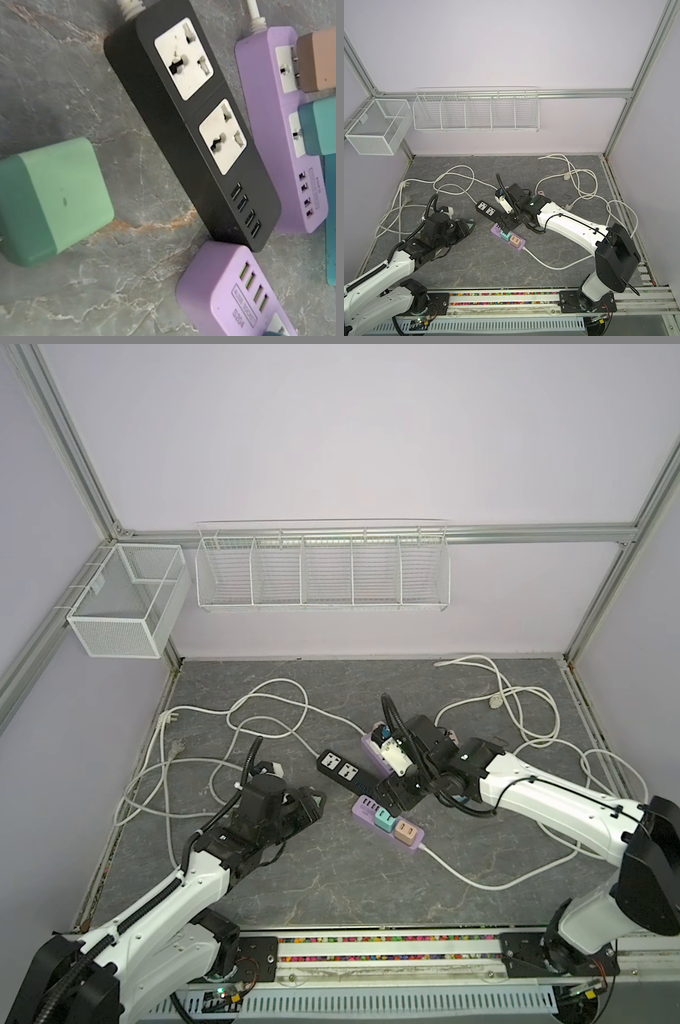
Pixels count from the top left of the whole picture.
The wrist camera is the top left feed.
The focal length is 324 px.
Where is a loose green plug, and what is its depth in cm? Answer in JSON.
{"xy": [47, 200], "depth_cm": 13.2}
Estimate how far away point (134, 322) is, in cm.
18.9
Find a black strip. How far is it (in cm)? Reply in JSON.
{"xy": [191, 116], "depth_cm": 18.6}
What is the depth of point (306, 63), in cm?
25.3
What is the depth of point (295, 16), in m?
0.337
